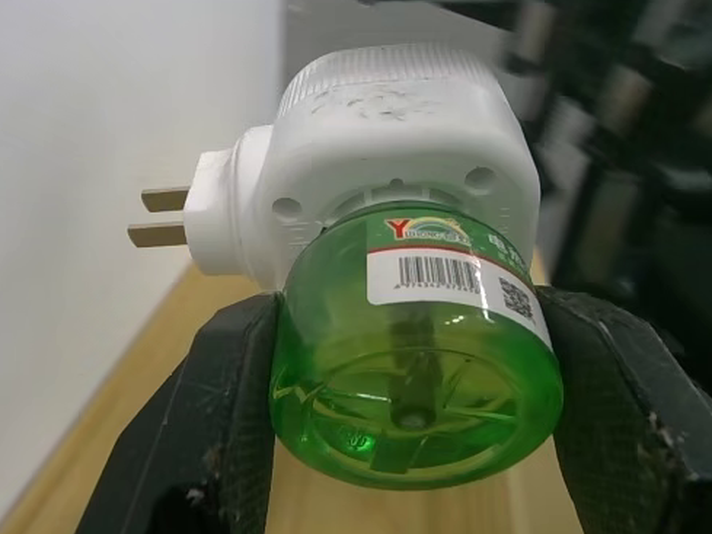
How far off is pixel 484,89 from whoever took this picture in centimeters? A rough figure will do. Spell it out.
Eleven centimetres.

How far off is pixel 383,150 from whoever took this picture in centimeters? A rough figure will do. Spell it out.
Nine centimetres.

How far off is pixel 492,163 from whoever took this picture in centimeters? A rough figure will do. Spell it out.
Ten centimetres.

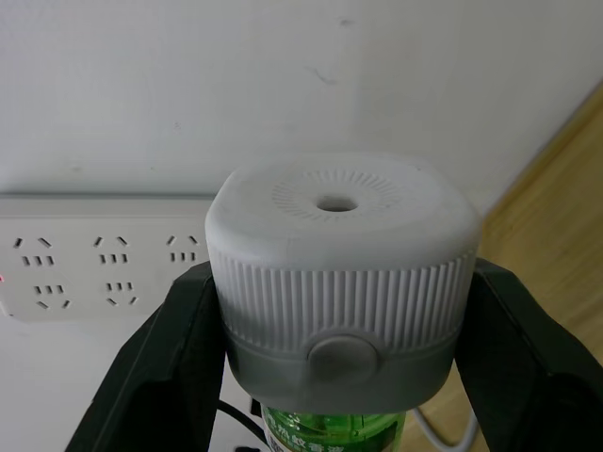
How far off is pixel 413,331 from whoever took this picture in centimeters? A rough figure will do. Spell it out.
Seven centimetres.

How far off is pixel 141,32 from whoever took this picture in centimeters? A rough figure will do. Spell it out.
Eighteen centimetres.

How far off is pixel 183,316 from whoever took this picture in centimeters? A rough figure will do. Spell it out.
Seven centimetres.

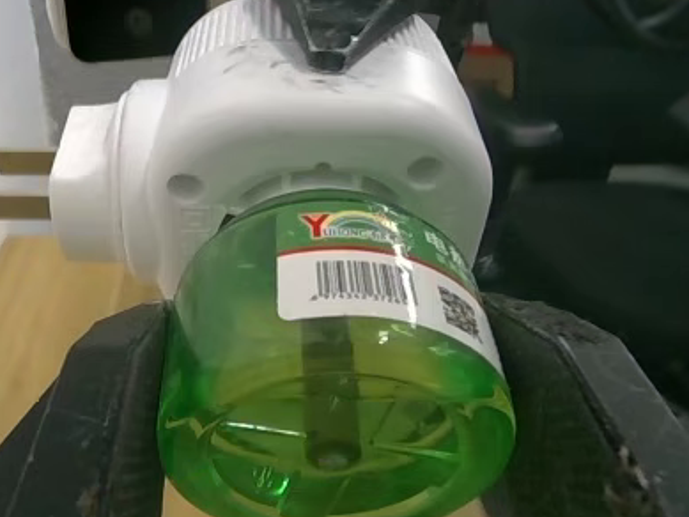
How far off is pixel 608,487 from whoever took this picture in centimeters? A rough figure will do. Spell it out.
Seven centimetres.

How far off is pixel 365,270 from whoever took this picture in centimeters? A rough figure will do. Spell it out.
Eight centimetres.

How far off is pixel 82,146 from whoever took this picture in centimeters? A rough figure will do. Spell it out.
Eleven centimetres.

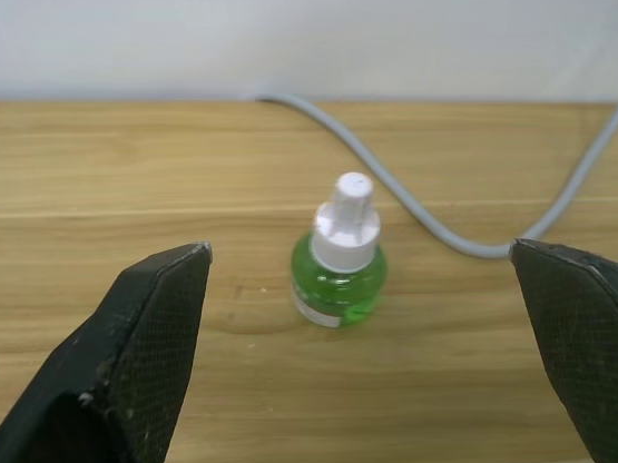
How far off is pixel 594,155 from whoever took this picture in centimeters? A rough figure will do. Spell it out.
Twenty-eight centimetres.

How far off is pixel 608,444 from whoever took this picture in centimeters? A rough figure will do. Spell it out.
Seven centimetres.

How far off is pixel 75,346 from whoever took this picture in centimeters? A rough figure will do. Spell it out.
Six centimetres.

